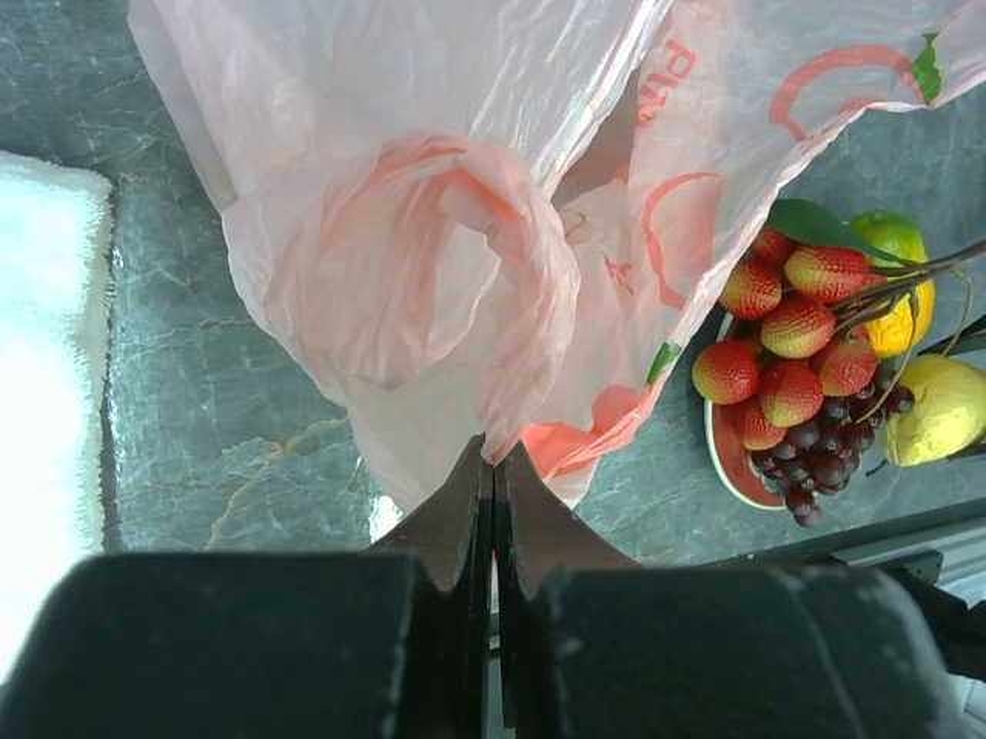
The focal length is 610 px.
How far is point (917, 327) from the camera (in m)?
0.421
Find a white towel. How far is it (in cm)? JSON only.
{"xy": [56, 222], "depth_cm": 20.4}
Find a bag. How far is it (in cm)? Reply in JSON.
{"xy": [409, 99], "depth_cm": 26.0}
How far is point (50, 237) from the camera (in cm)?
20.3
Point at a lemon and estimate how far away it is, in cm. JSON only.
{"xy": [946, 419], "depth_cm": 42.3}
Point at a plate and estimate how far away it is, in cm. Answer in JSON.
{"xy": [741, 478], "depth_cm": 43.3}
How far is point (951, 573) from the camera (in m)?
0.708
